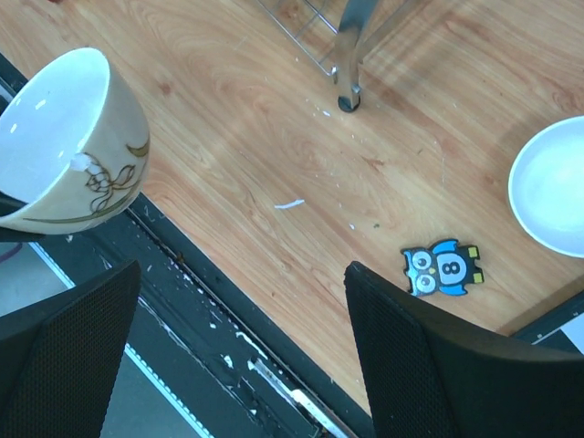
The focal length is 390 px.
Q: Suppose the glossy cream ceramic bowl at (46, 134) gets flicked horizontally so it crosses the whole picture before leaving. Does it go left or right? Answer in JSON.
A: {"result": "right"}
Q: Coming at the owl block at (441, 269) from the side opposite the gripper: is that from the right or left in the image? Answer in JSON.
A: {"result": "right"}
